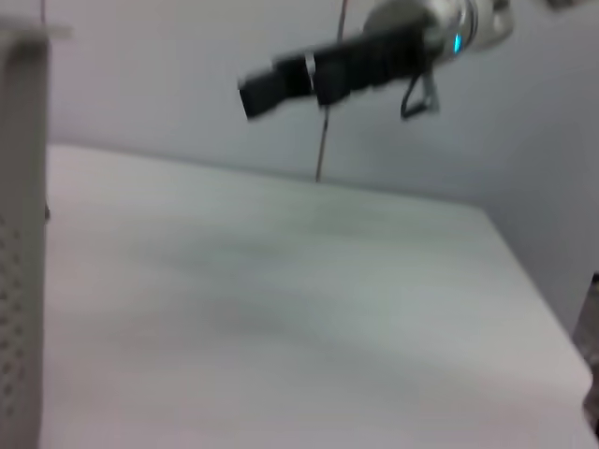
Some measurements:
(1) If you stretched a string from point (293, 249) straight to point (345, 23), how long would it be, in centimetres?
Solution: 33.4 cm.
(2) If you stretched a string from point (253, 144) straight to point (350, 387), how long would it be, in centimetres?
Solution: 48.4 cm.
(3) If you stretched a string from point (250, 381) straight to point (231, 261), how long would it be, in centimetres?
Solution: 17.1 cm.
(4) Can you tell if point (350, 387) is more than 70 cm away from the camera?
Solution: No.
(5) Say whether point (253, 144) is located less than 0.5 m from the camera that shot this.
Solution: No.
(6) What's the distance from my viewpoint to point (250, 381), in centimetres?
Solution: 34.0 cm.
